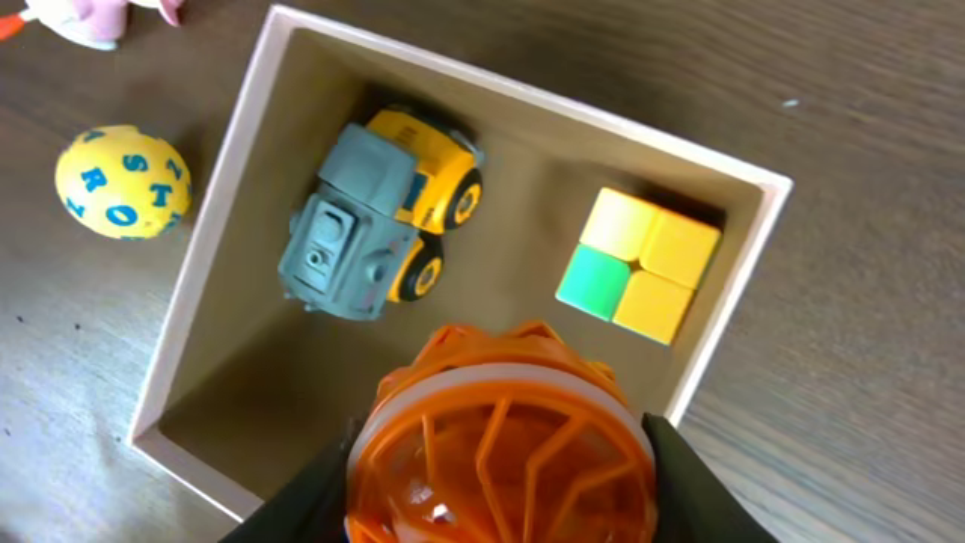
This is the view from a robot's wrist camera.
To grasp the coloured cube @ [597, 273], the gripper must open about 24 millimetres.
The z-distance from the camera to the ball is 271 millimetres.
The ball @ [122, 171] and the truck @ [397, 195] are 179 millimetres apart.
The z-distance from the camera to the coloured cube @ [597, 273] is 206 millimetres.
